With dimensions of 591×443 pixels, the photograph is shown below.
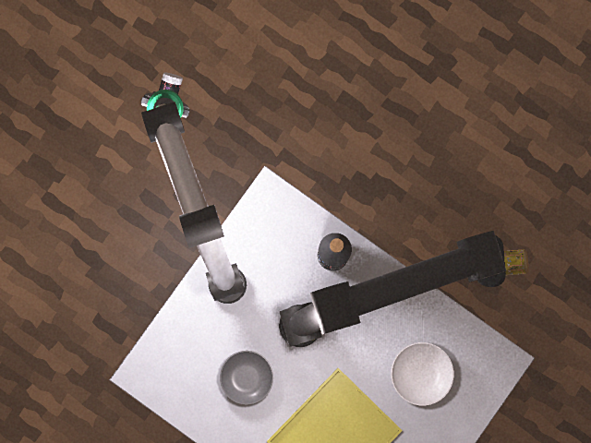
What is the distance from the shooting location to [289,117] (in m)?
4.31

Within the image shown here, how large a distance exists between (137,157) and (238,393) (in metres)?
1.16

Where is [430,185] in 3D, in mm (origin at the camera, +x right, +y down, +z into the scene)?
(411, -108, 4289)

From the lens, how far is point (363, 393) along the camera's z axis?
3.37m

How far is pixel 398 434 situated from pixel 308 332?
0.46 meters

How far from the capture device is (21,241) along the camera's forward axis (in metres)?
4.27

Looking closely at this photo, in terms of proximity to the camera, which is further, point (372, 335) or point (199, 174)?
point (199, 174)

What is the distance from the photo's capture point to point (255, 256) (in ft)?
11.21

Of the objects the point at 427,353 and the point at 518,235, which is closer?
the point at 427,353

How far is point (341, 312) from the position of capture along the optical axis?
8.866 feet

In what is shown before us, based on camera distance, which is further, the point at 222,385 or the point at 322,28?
the point at 322,28

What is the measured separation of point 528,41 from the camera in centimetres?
433.4

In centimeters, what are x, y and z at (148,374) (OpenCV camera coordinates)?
(-35.4, 36.7, 338.8)

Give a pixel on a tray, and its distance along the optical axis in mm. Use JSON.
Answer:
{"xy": [337, 417], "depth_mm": 3376}

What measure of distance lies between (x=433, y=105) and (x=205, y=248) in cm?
155.9

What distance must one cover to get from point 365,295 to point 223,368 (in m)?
0.74

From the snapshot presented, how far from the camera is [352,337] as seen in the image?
11.149ft

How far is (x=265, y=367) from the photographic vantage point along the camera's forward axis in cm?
337.9

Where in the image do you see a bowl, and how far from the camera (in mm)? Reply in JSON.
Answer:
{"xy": [247, 377], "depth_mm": 3384}
